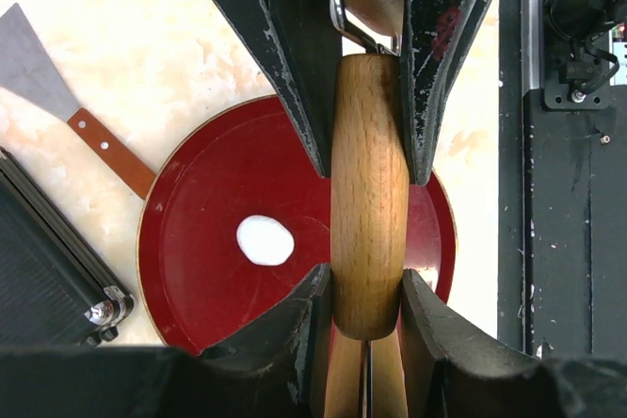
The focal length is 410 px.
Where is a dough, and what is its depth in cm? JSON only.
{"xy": [265, 240], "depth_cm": 37.5}
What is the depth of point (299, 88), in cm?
10.9
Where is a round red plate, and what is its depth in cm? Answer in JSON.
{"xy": [204, 310], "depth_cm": 40.0}
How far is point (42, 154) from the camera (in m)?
0.401
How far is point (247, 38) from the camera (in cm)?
9.9
